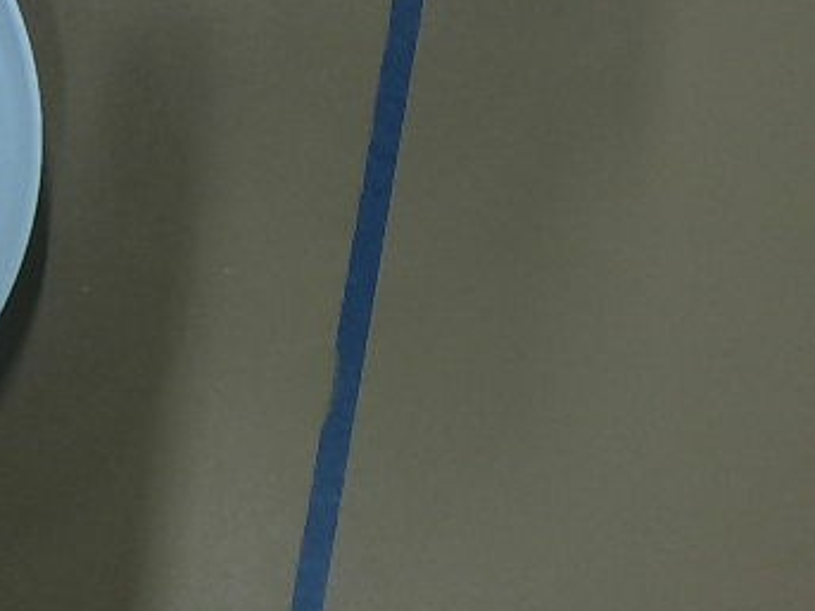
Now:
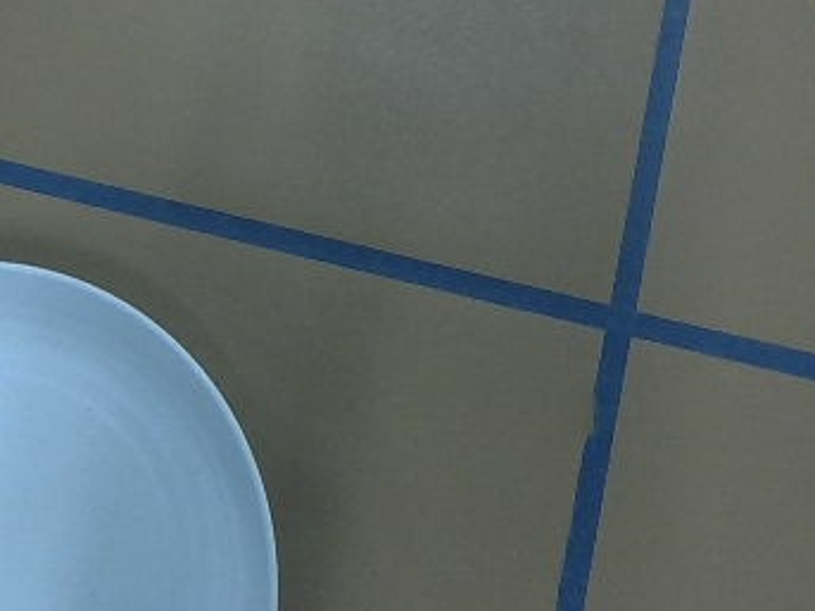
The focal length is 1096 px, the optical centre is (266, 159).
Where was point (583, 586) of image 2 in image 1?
[402, 98]
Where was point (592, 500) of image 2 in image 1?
[411, 6]
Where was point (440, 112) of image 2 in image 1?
out of view
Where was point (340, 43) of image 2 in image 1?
out of view
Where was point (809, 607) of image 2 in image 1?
[652, 100]
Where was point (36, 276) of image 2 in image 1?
out of view
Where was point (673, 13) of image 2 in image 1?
out of view
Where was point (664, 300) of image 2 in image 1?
out of view
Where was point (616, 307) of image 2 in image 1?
out of view
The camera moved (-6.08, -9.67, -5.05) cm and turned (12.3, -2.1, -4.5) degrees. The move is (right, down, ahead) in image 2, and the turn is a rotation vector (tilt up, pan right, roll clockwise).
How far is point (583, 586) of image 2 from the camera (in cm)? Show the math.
In image 1: (402, 98)
Lens distortion: small
Without the rotation = (402, 98) rotated by (-12.3, 2.1, 4.5) degrees = (440, 348)
Shift in y = 348 - 586 = -238 px
Pixels from centre = 348 - 159 = 189 px
Depth = (focal length * move down - pixels from centre * move ahead) / shift = (1096 * (-9.67) - 189 * (-5.05)) / (-238) = (-10598.32 - (-954.45)) / (-238) = -9643.87 / (-238) = 40.5 cm
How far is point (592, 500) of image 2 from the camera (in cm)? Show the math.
In image 1: (411, 6)
Lens distortion: small
Without the rotation = (411, 6) rotated by (-12.3, 2.1, 4.5) degrees = (454, 255)
Shift in y = 255 - 500 = -245 px
Pixels from centre = 255 - 159 = 96 px
Depth = (focal length * move down - pixels from centre * move ahead) / shift = (1096 * (-9.67) - 96 * (-5.05)) / (-245) = (-10598.32 - (-484.8)) / (-245) = -10113.52 / (-245) = 41.3 cm
